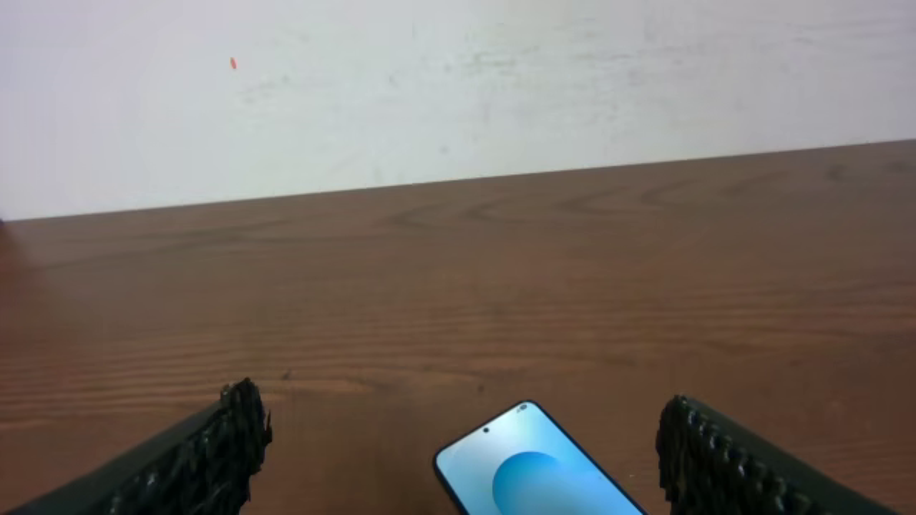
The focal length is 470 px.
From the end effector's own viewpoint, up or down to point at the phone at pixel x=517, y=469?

It has to go down to point at the phone at pixel x=517, y=469.

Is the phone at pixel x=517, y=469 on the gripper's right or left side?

Right!

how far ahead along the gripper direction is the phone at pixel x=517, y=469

Estimated 105 mm.

